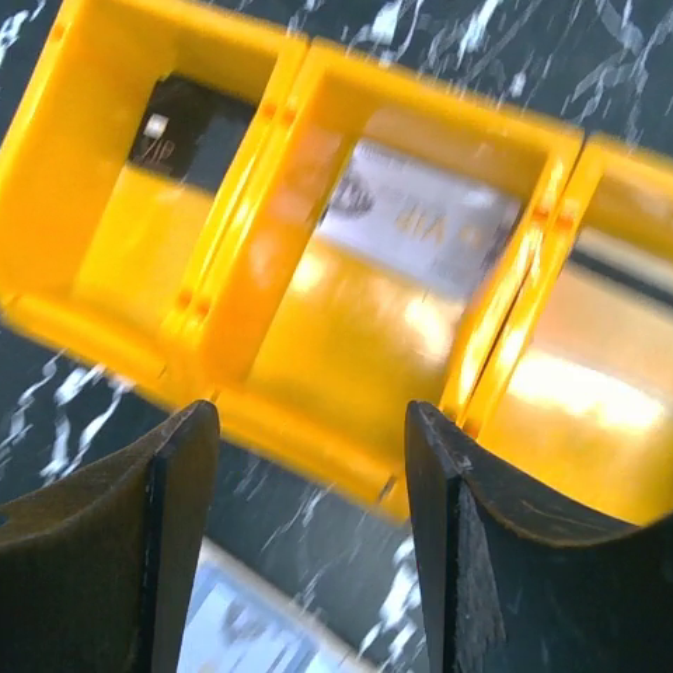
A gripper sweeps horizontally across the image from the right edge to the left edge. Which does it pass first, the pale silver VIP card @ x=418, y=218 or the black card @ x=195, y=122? the pale silver VIP card
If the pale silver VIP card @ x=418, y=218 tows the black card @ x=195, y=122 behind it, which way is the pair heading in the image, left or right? right
